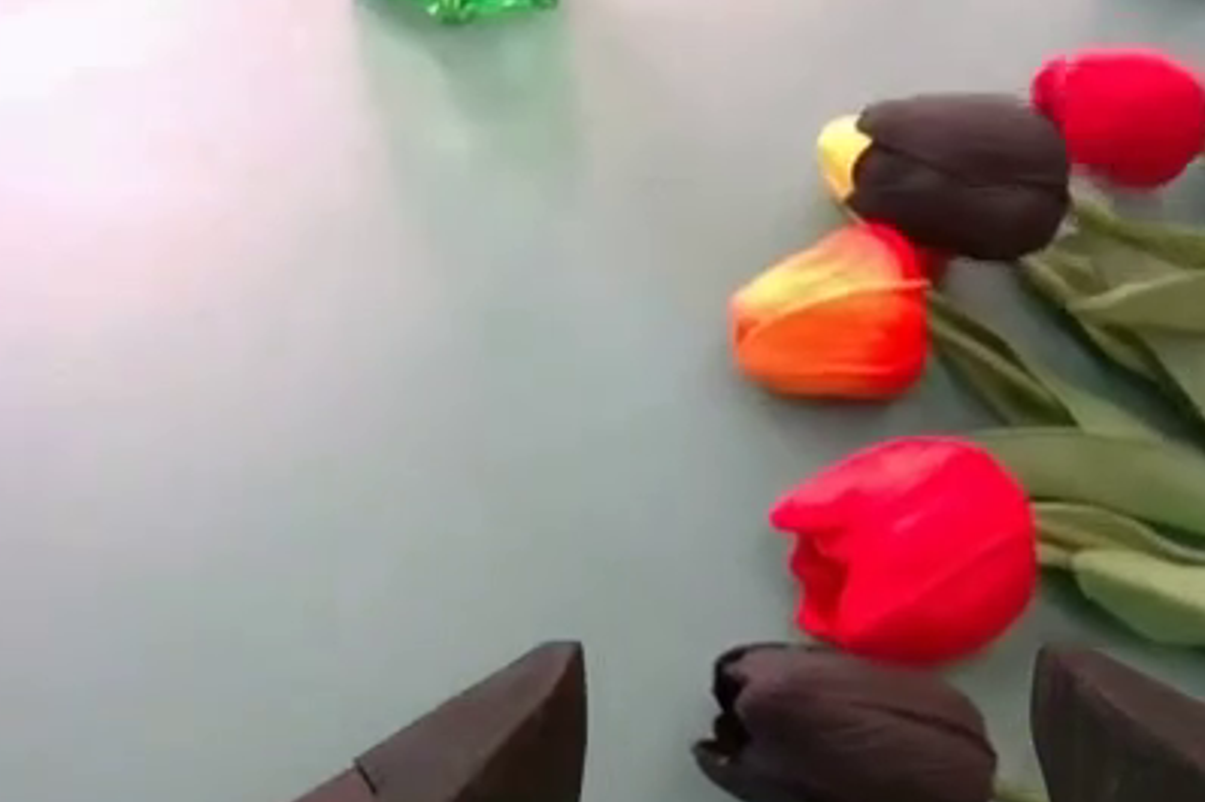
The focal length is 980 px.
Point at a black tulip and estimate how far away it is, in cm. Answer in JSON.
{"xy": [852, 752], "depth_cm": 14.7}
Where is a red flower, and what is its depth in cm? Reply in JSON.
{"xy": [912, 564], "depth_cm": 17.8}
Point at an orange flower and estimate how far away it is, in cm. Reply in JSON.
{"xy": [831, 313], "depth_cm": 20.1}
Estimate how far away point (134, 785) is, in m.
0.154
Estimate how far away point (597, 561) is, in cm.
18.9
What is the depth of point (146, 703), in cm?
16.1
